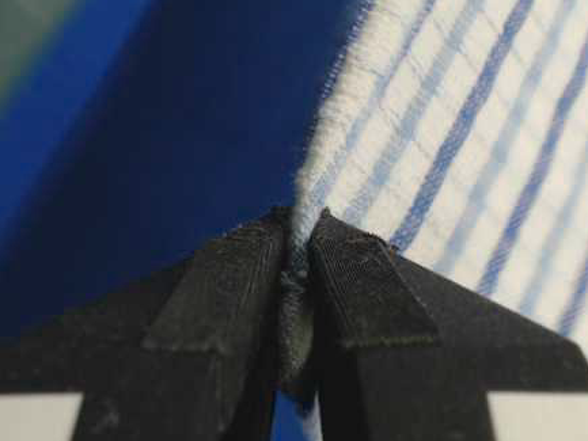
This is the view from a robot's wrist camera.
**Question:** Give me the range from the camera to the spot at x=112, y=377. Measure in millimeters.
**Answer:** 90 mm

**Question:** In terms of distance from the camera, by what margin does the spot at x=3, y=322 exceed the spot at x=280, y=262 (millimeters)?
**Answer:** 98 mm

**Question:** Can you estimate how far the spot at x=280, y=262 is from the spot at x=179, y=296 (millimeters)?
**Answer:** 29 mm

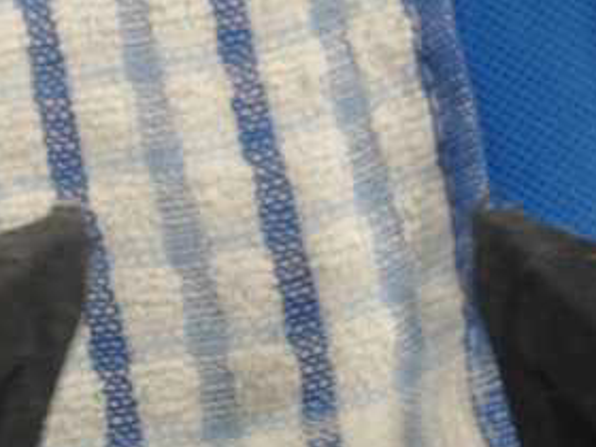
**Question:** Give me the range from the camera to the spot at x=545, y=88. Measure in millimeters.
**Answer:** 182 mm

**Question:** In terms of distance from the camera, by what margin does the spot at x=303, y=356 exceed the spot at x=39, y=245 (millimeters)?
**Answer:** 36 mm

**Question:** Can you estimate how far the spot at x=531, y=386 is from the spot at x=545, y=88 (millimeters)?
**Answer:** 53 mm

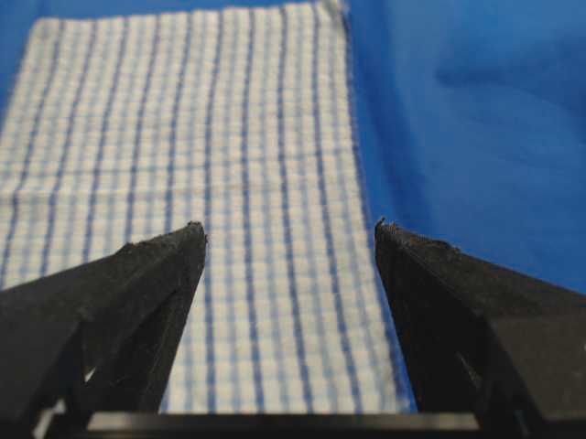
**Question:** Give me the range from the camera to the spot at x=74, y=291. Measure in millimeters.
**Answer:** 106 mm

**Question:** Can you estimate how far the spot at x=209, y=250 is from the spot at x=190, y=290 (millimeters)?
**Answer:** 221 mm

